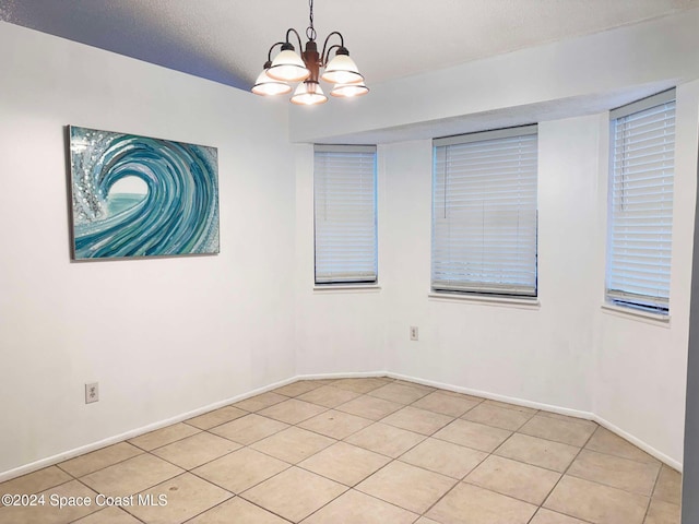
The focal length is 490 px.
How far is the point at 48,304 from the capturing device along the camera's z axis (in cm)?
278

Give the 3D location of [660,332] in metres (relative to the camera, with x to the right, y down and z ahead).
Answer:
(1.83, 0.41, 2.88)

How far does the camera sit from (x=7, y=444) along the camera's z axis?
262 centimetres

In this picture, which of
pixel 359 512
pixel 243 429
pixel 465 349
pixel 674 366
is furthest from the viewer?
pixel 465 349

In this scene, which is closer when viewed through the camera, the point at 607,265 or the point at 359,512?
the point at 359,512

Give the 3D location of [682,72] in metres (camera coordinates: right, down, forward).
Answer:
(1.77, -1.01, 2.61)

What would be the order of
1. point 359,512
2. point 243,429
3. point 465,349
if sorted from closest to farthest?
point 359,512 → point 243,429 → point 465,349

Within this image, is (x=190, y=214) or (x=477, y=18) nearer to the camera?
(x=477, y=18)

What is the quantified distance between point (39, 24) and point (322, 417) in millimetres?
3081

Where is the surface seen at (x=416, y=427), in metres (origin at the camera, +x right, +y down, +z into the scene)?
(0.46, 1.14, 3.38)

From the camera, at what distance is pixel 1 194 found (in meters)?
2.58

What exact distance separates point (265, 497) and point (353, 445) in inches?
29.6

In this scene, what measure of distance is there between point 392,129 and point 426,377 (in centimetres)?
214

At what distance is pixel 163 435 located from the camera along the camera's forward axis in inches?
128

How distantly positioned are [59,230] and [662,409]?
3.64 meters

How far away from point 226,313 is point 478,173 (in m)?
2.31

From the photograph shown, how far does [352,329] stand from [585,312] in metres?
1.95

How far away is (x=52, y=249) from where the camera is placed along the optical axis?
9.14 feet

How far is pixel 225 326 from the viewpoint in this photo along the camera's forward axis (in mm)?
3801

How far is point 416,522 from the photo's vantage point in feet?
7.43

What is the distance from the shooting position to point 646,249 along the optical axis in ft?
9.98

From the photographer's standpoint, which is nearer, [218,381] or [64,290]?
[64,290]

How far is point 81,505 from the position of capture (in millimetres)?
2404
